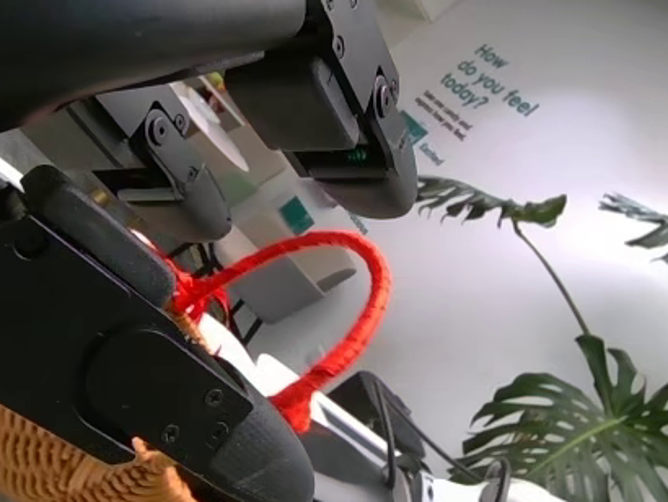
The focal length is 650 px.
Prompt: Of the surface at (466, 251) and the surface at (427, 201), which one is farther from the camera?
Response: surface at (466, 251)

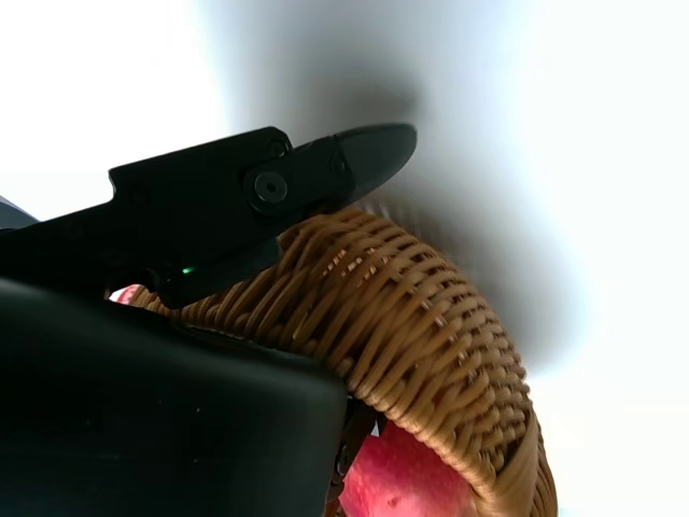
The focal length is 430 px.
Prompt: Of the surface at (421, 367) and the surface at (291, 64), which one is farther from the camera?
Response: surface at (291, 64)

